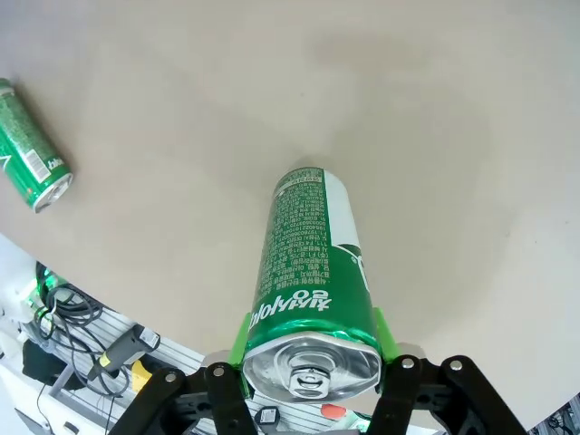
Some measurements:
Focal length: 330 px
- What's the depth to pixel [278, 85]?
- Somewhere near 0.186 m.
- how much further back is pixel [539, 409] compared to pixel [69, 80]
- Depth difference is 0.078 m.
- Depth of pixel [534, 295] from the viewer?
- Close to 0.215 m.
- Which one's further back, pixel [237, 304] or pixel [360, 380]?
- Pixel [237, 304].
